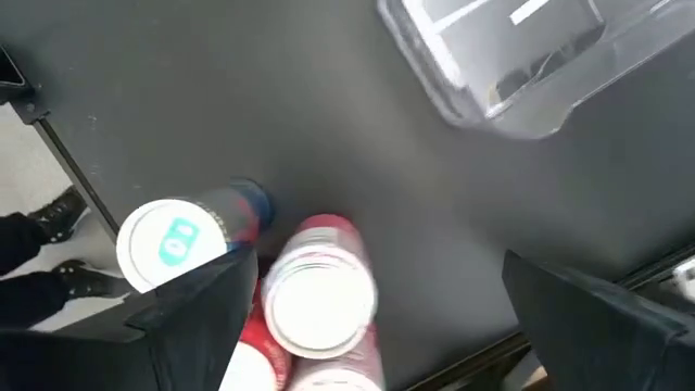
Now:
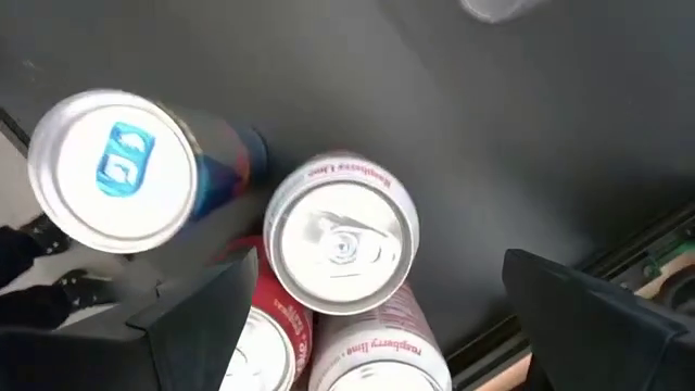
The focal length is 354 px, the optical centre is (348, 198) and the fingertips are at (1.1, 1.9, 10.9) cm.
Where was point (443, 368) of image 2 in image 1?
out of view
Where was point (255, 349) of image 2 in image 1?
[247, 373]
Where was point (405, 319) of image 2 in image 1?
[361, 363]
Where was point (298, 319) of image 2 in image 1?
[280, 357]
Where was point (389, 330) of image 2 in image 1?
[346, 371]
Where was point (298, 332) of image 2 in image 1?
[279, 366]
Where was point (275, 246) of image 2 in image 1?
[269, 305]
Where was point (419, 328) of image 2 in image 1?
[371, 370]
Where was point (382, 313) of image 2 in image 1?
[344, 356]
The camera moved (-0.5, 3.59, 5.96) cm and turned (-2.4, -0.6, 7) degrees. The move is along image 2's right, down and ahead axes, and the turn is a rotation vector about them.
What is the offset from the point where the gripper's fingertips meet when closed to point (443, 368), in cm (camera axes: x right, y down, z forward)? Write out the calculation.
Same point in image 1: out of view, so can't triangulate
Depth ≈ 16.2 cm
Right of the camera = (x − centre x) × depth / focal length = (443 − 348) × 16.2 / 354 = 4.3 cm
Down from the camera = (y − centre y) × depth / focal length = (368 − 198) × 16.2 / 354 = 7.8 cm
Offset = (right, down, depth) − fingertips = (4.3, 7.8, 16.2) − (1.1, 1.9, 10.9) = (3.2, 5.9, 5.3) cm
Between the fingers? no
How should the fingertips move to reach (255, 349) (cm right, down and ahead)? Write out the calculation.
Same point in image 1: (247, 373)
Lens distortion: small
Without the rotation = (247, 373) rotated by (2.4, 0.6, -7) degrees = (274, 365)
Parallax in x = 274 − 255 = 19 px
Pixels from centre = 274 − 348 = -74 px
Depth = (focal length × move right − pixels from centre × move ahead) / parallax = (354 × (-0.5) − (-74) × 5.96) / 19 = (-177 − (-441.04)) / 19 = 264.04 / 19 = 13.9 cm
Right of the camera = (x − centre x) × depth / focal length = (255 − 348) × 13.9 / 354 = -3.7 cm
Down from the camera = (y − centre y) × depth / focal length = (349 − 198) × 13.9 / 354 = 5.9 cm
Offset = (right, down, depth) − fingertips = (-3.7, 5.9, 13.9) − (1.1, 1.9, 10.9) = (-4.8, 4.0, 3.0) cm
Between the fingers? no
